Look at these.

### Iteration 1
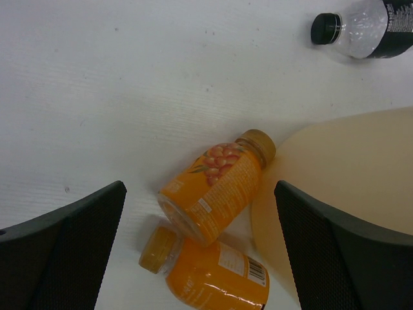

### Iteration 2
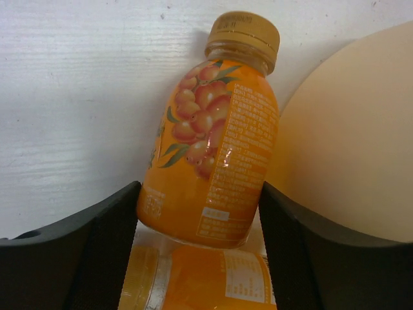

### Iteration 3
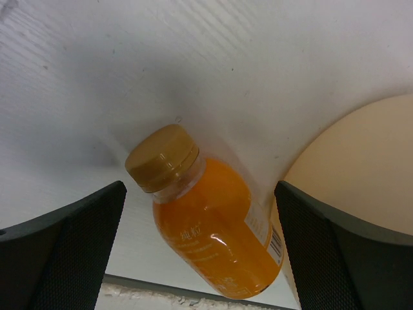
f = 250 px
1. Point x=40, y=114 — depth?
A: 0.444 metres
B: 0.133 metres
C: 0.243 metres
B
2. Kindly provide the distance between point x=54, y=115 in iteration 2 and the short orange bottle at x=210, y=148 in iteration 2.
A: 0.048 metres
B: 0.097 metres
B
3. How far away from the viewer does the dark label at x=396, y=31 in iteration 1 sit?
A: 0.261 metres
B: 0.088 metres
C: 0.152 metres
A
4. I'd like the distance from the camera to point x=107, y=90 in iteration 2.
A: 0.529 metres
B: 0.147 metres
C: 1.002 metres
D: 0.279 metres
B
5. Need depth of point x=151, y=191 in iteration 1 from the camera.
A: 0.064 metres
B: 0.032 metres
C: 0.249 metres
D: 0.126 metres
C
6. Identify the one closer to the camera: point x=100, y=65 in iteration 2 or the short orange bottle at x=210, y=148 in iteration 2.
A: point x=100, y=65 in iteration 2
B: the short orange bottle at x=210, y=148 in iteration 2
B
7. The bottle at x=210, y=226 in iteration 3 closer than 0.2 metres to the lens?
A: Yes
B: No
A
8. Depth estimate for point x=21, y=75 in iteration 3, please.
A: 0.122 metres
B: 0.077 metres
A
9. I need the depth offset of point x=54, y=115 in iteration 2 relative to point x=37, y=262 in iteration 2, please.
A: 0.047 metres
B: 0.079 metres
B
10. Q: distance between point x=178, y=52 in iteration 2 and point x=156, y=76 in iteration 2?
0.020 metres
